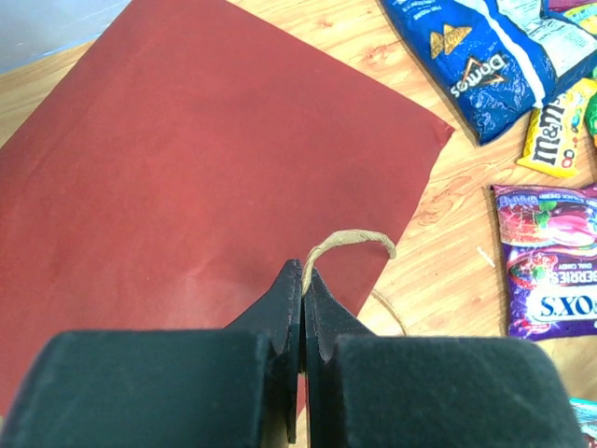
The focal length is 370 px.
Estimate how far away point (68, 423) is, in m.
0.03
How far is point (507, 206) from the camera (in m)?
0.38
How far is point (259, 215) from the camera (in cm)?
37.3
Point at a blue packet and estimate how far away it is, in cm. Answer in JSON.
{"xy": [502, 56], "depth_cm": 38.1}
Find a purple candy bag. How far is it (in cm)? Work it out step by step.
Position in the image: (548, 223)
Endpoints: (545, 187), (548, 338)
Size in pixels = sqrt((548 - 545)^2 + (338 - 187)^2) = 151 px
Actual size: about 15.7 cm
Distance = focal length * actual size / size in pixels = 370 * 15.7 / 151 = 38.5 cm
